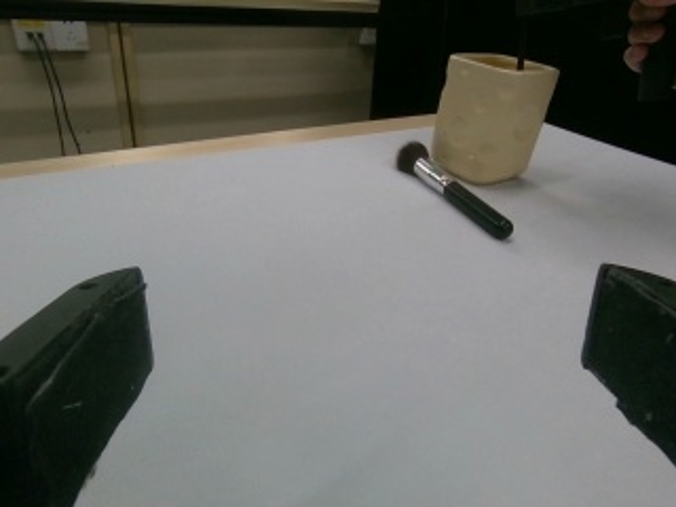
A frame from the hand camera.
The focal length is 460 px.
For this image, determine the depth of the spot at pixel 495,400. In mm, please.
225
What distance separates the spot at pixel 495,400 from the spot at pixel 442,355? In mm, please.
35
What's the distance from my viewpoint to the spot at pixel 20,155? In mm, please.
1275
